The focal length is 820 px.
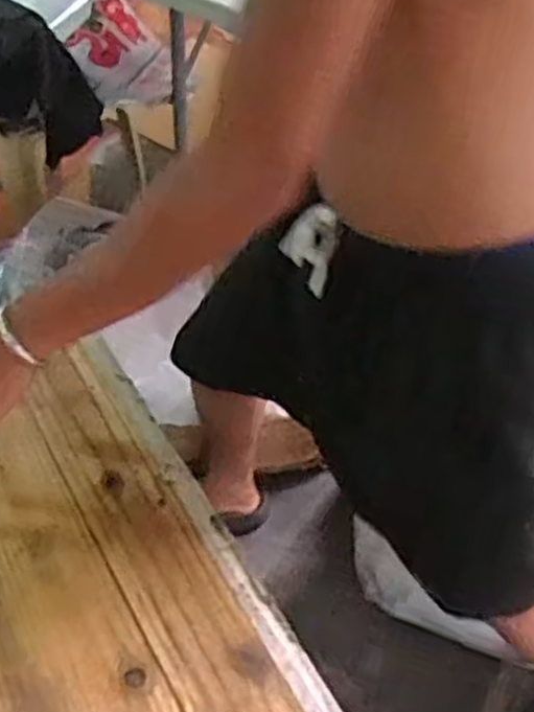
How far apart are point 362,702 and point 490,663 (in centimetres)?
21.1

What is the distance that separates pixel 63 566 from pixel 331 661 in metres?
0.79

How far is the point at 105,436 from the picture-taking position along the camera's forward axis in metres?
0.76

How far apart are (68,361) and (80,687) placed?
0.33 meters

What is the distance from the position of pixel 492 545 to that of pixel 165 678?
0.43 metres

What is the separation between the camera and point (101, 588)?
2.175 feet

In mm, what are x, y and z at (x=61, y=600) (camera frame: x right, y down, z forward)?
(-168, 199, 653)

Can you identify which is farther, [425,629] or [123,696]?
[425,629]

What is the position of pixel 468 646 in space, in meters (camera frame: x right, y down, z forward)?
(0.319, 0.463, 1.331)

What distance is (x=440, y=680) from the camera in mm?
1319

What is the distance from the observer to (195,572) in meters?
0.68

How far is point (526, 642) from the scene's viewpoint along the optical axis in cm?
106.8

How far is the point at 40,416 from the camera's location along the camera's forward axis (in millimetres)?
774

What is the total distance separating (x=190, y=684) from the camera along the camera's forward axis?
0.61 metres

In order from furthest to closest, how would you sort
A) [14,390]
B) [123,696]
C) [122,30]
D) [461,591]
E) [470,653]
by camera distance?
[122,30], [470,653], [461,591], [14,390], [123,696]

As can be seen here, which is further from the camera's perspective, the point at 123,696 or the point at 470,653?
the point at 470,653

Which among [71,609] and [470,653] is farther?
[470,653]

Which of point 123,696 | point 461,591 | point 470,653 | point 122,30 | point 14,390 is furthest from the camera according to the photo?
point 122,30

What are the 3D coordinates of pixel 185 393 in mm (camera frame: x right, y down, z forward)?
(-125, 57, 1240)

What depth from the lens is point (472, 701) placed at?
1297mm

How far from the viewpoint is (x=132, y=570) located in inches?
26.59

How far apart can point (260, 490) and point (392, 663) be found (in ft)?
1.16

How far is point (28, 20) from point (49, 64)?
9.6 cm
